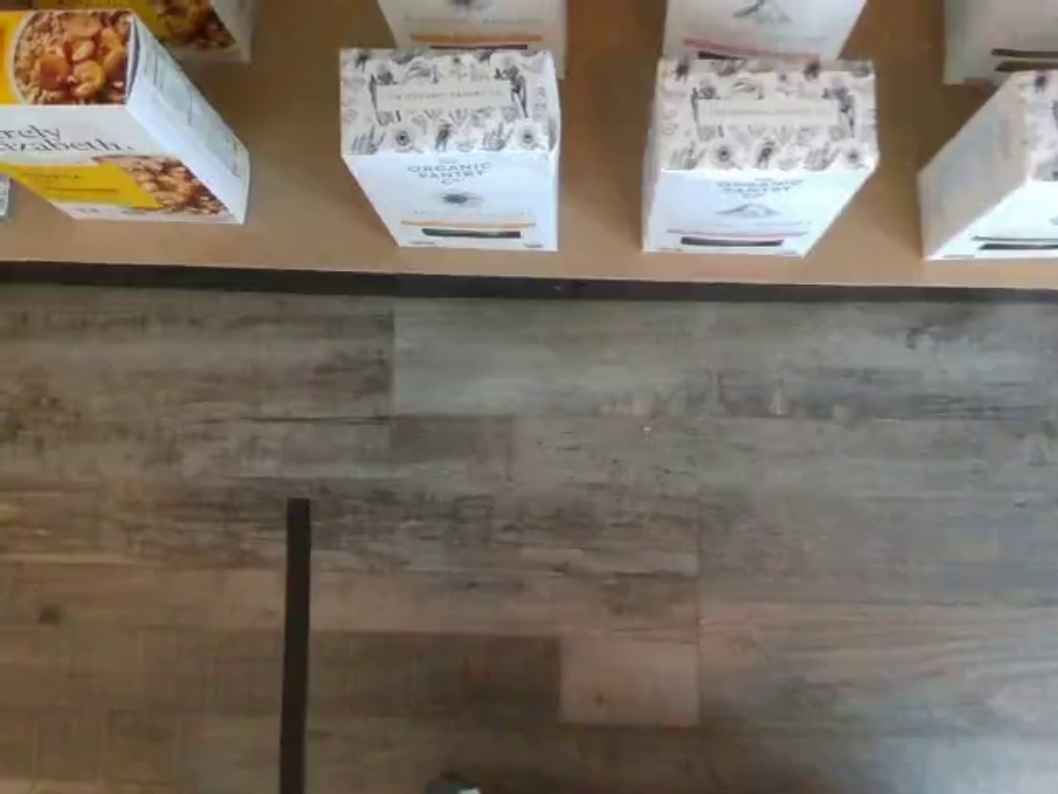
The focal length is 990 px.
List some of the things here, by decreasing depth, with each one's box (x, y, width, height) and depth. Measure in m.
white cardboard box: [919, 71, 139, 189], 0.603 m
white cardboard box: [0, 10, 250, 213], 0.571 m
white cardboard box: [341, 50, 219, 201], 0.565 m
white cardboard box: [643, 58, 236, 198], 0.560 m

